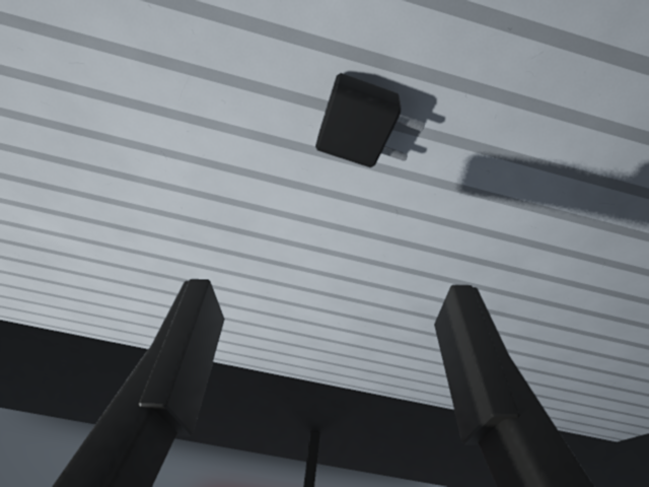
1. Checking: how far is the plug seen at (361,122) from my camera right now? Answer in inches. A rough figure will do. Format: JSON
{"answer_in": 6}
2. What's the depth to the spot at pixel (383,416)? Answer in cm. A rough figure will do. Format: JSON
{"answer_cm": 247}
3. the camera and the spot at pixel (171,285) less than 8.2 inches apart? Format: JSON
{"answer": false}
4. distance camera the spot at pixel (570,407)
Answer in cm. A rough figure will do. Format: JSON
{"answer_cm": 42}
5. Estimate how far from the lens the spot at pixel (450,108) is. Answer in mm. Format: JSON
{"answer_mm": 171}
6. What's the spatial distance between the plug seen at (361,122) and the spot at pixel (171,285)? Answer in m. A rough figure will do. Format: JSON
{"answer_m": 0.25}
